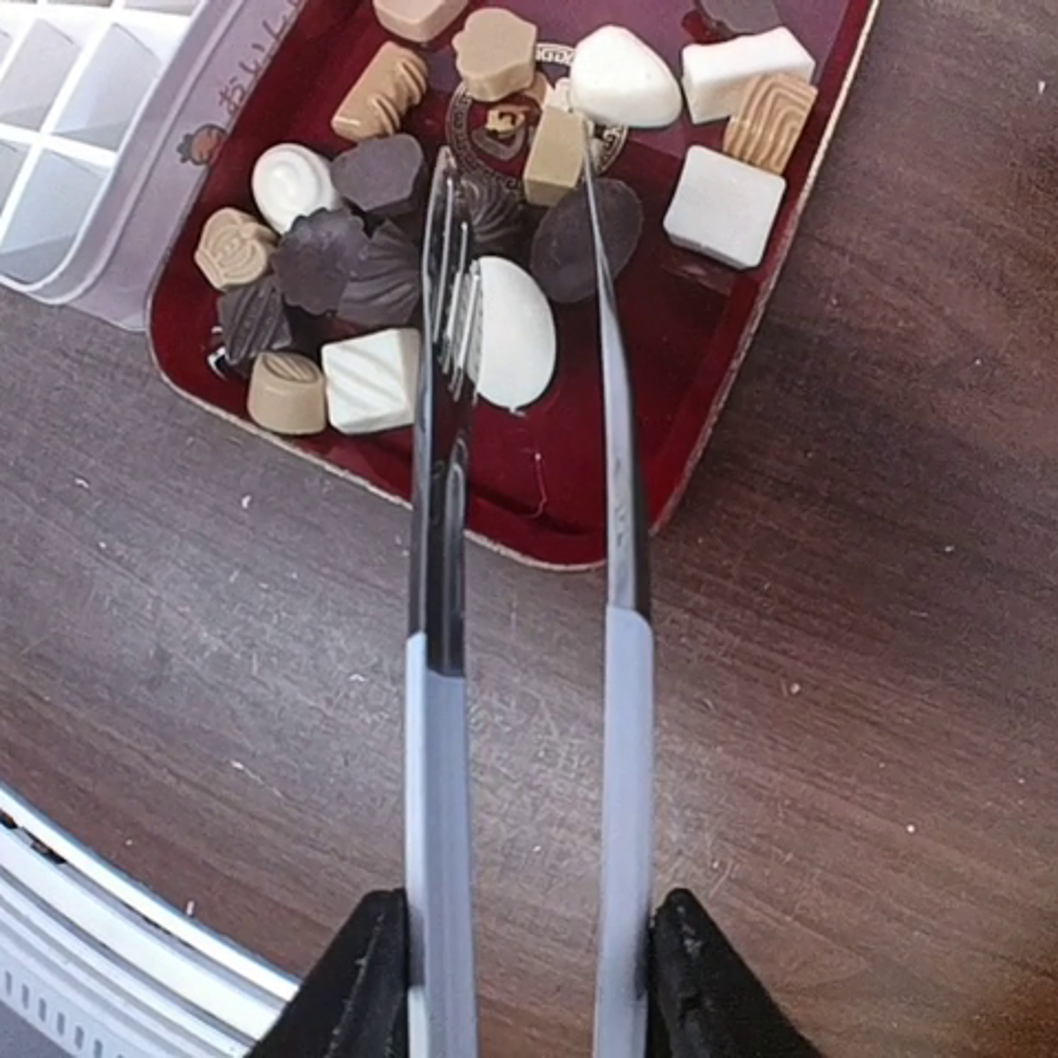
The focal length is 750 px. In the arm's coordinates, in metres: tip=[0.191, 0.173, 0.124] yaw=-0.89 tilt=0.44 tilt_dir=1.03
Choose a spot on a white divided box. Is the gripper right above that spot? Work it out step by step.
White divided box: at (5, 104)
Going straight down, the gripper lands at: (529, 924)
Offset right in the image ≈ -0.187 m
Offset up in the image ≈ 0.202 m
Image right, in the arm's axes = (cos(yaw), sin(yaw)) = (cos(-0.89), sin(-0.89)) = (0.629, -0.777)
Image up, in the arm's axes = (-sin(yaw), cos(yaw)) = (0.777, 0.629)
Move = offset right × image right + offset up × image up = -0.187 × (0.629, -0.777) + 0.202 × (0.777, 0.629) = (0.039, 0.272) m
Target = tip + move = (0.191, 0.173) + (0.039, 0.272) = (0.230, 0.445) m
Length of the move = √(0.039² + 0.272²) = 0.275 m
Lined up (within 0.02 m)? 0.275 ≥ 0.02, so no
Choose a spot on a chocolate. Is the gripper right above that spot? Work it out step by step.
Chocolate: at (322, 247)
Going straight down, the gripper lands at: (529, 924)
Offset right in the image ≈ -0.069 m
Offset up in the image ≈ 0.132 m
Image right, in the arm's axes = (cos(yaw), sin(yaw)) = (cos(-0.89), sin(-0.89)) = (0.629, -0.777)
Image up, in the arm's axes = (-sin(yaw), cos(yaw)) = (0.777, 0.629)
Move = offset right × image right + offset up × image up = -0.069 × (0.629, -0.777) + 0.132 × (0.777, 0.629) = (0.059, 0.137) m
Target = tip + move = (0.191, 0.173) + (0.059, 0.137) = (0.250, 0.310) m
Length of the move = √(0.059² + 0.137²) = 0.149 m
Lined up (within 0.02 m)? 0.149 ≥ 0.02, so no
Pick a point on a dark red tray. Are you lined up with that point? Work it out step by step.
Dark red tray: at (691, 314)
Going straight down, the gripper lands at: (529, 924)
Offset right in the image ≈ 0.029 m
Offset up in the image ≈ 0.112 m
Image right, in the arm's axes = (cos(yaw), sin(yaw)) = (cos(-0.89), sin(-0.89)) = (0.629, -0.777)
Image up, in the arm's axes = (-sin(yaw), cos(yaw)) = (0.777, 0.629)
Move = offset right × image right + offset up × image up = 0.029 × (0.629, -0.777) + 0.112 × (0.777, 0.629) = (0.105, 0.048) m
Target = tip + move = (0.191, 0.173) + (0.105, 0.048) = (0.296, 0.221) m
Length of the move = √(0.105² + 0.048²) = 0.115 m
Lined up (within 0.02 m)? 0.115 ≥ 0.02, so no
